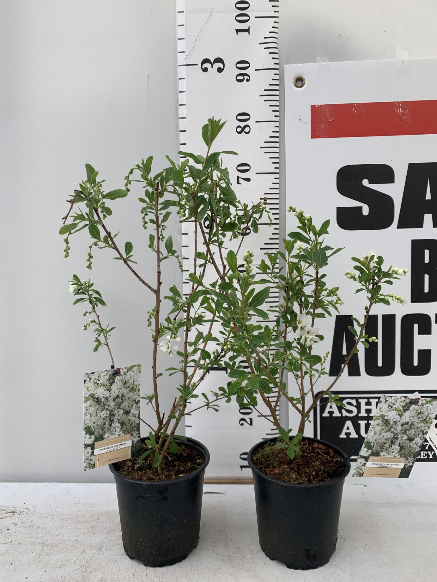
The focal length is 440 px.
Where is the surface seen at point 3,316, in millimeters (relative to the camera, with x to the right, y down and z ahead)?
(-669, 80, 1354)

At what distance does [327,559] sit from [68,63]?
4.88 feet

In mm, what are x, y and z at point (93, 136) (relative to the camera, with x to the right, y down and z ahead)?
(-371, -458, 1291)

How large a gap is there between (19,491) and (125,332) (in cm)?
58

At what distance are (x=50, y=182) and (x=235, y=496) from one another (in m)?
1.08

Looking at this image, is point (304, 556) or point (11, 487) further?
point (11, 487)

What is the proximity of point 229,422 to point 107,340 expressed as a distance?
45 cm

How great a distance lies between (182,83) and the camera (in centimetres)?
125

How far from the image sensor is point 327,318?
1.29m

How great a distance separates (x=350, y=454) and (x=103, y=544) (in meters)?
0.64

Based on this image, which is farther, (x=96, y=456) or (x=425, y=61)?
(x=425, y=61)

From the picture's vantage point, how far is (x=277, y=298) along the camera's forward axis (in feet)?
4.23

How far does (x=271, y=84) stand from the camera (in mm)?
1241

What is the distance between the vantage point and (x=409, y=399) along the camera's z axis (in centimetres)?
97

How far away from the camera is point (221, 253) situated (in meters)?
1.05

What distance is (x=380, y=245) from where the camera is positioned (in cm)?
127

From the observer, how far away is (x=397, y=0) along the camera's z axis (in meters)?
1.23

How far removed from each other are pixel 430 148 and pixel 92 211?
959 millimetres

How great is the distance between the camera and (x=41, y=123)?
51.1 inches

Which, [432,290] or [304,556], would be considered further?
[432,290]

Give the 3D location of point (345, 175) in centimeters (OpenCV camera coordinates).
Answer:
(37, -33, 126)
